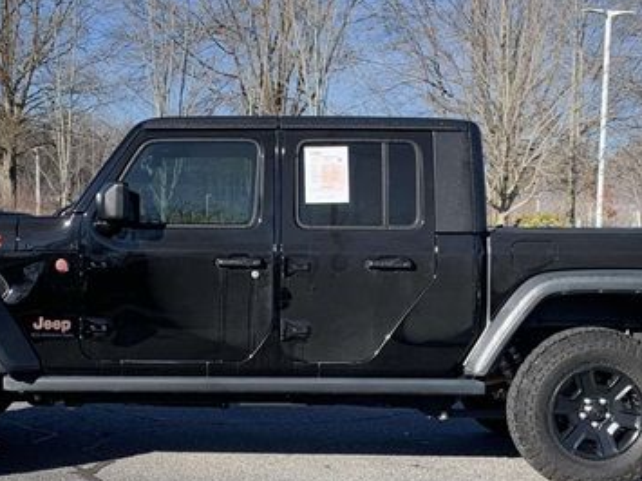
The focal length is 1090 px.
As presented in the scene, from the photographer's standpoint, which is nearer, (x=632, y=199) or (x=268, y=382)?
(x=268, y=382)

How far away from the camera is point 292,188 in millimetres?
6060

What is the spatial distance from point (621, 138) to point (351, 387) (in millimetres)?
27279

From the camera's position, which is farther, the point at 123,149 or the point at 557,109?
the point at 557,109

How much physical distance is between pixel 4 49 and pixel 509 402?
19063mm

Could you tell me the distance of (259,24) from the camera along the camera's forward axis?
18.4 m

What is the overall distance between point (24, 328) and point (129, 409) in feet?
7.66

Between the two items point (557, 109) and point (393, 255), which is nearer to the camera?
point (393, 255)

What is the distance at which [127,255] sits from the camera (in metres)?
5.89

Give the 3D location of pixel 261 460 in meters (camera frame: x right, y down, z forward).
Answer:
(-0.36, 1.34, 6.53)

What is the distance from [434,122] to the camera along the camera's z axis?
20.5ft

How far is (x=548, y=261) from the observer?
235 inches

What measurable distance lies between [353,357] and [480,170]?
50.4 inches

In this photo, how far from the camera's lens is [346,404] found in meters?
6.06

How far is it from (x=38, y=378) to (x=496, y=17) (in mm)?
15868

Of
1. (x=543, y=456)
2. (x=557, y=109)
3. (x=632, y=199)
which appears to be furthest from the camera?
(x=632, y=199)

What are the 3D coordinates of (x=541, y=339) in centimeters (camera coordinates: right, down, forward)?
(129, 58, 634)

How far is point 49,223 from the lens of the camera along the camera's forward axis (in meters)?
5.99

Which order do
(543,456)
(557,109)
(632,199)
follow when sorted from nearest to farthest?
(543,456), (557,109), (632,199)

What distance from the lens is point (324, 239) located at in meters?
5.99

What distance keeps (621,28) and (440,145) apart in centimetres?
2188

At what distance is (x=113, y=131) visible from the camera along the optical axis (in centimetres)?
2118

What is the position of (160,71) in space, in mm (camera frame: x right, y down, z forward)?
(-2739, -2866, 18646)
